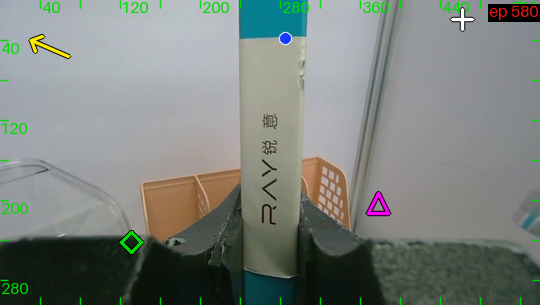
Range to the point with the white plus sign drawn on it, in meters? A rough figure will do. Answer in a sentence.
In this image, the depth of the point with the white plus sign drawn on it is roughly 0.43 m.
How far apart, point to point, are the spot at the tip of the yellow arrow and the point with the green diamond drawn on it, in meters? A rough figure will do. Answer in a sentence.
Going straight from the spot at the tip of the yellow arrow to the point with the green diamond drawn on it covers 0.50 m.
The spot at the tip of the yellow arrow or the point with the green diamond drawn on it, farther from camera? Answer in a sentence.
As for the spot at the tip of the yellow arrow and the point with the green diamond drawn on it, the farther away is the spot at the tip of the yellow arrow.
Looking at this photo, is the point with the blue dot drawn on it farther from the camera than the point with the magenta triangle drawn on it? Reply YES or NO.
NO
